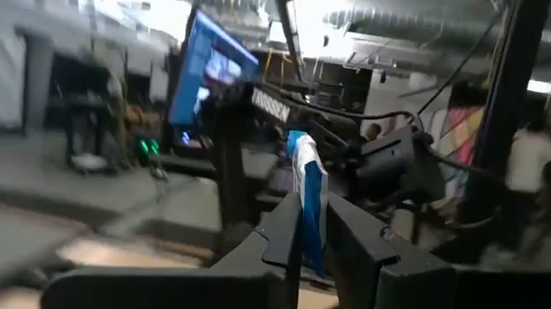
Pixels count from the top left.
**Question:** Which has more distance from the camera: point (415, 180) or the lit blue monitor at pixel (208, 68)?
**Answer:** I think the lit blue monitor at pixel (208, 68).

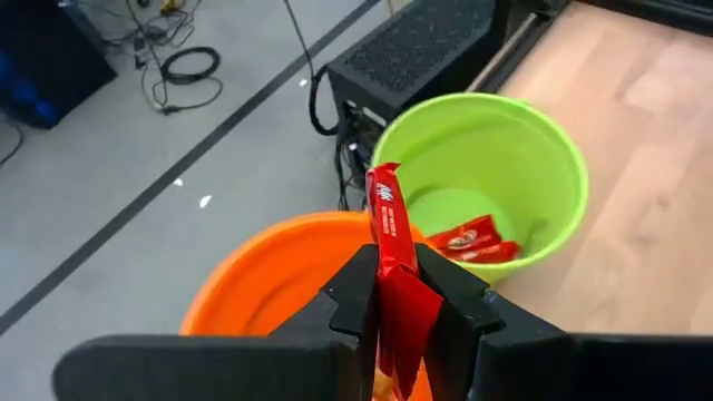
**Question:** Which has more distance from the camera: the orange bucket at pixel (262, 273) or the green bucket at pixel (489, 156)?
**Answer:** I think the green bucket.

